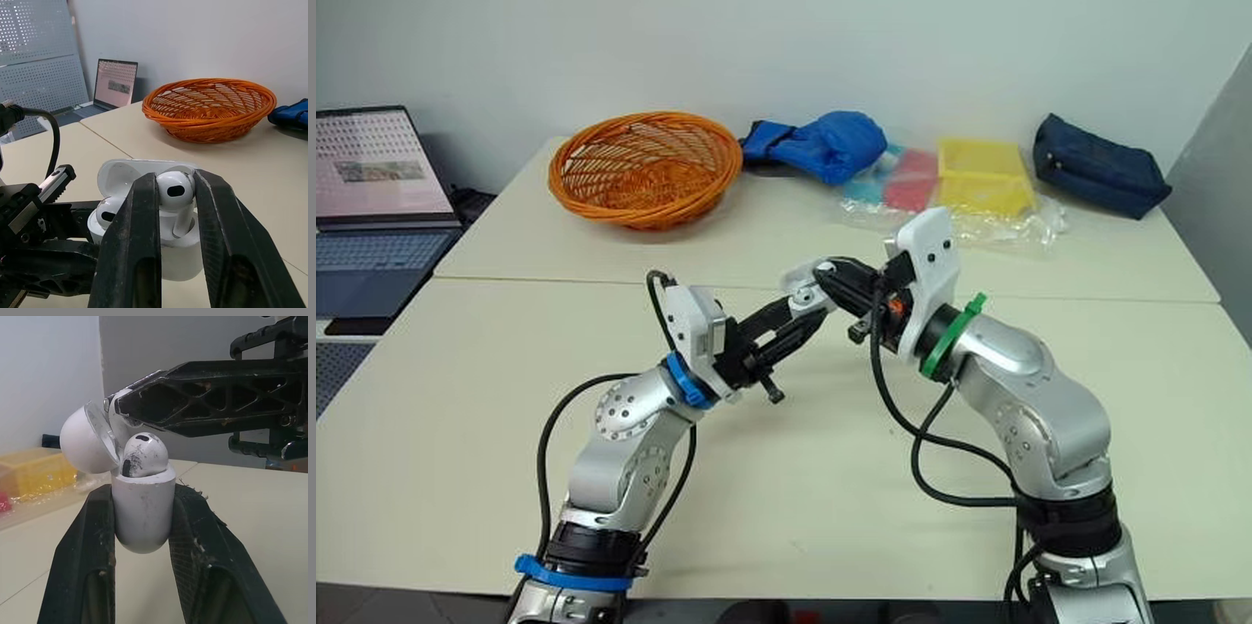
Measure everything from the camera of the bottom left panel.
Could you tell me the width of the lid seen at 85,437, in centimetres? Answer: approx. 1.7 centimetres
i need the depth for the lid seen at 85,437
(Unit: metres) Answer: approx. 0.073 metres
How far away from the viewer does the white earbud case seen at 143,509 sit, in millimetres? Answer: approx. 74 millimetres
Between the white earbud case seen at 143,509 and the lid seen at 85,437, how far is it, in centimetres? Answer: approx. 2.7 centimetres
